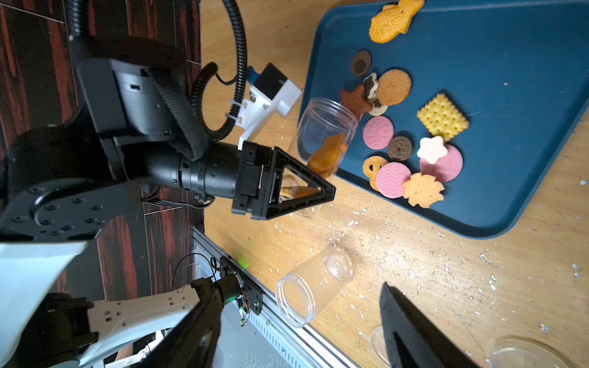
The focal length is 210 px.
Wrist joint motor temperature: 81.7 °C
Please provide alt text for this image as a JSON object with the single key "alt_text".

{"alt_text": "A black robotic gripper holds a clear container beside a blue tray of assorted biscuits on a wooden table."}

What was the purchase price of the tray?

The photograph cannot show this.

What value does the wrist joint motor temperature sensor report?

81.7 °C

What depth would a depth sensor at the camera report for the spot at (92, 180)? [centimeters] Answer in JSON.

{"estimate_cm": 15.7}

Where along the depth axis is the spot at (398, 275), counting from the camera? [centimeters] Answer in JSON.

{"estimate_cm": 29.6}

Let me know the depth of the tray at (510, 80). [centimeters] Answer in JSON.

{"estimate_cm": 20.0}

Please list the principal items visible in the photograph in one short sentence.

The photograph shows a robotic arm with a black gripper, clear plastic containers, and a blue tray of assorted biscuits on a wooden surface.

